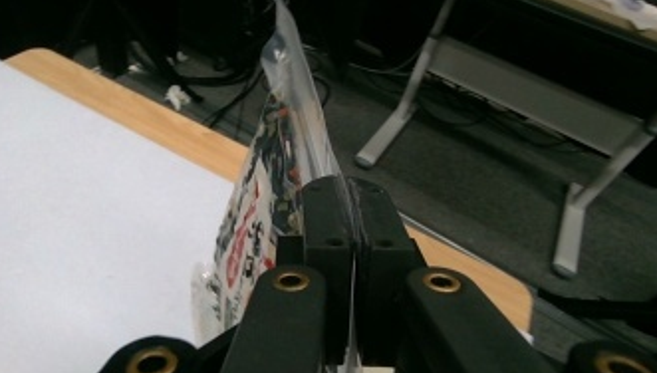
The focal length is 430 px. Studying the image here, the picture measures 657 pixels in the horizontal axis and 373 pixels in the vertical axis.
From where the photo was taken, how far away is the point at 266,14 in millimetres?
1819

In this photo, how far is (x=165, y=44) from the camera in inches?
62.59

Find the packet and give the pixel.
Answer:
[274, 173]

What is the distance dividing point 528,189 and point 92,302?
1608 millimetres

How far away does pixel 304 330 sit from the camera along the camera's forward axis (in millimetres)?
62

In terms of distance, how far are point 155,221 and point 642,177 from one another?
203.7 centimetres

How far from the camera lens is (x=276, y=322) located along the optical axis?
6.3 cm

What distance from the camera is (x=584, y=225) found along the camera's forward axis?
1.59 metres

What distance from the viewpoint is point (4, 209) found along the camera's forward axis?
16.60 inches

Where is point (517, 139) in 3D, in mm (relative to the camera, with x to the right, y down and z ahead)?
(790, -195, 1868)

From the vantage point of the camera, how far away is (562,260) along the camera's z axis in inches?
54.79

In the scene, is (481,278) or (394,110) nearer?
(481,278)

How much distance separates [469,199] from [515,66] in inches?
18.93

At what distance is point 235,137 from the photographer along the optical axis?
151.5cm

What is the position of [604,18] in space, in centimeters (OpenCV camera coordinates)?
(57.3, -34.9, 94.0)

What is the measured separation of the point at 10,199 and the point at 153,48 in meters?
1.26

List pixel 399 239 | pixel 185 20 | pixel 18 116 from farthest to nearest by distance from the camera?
pixel 185 20
pixel 18 116
pixel 399 239

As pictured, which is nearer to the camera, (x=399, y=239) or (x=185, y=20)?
(x=399, y=239)
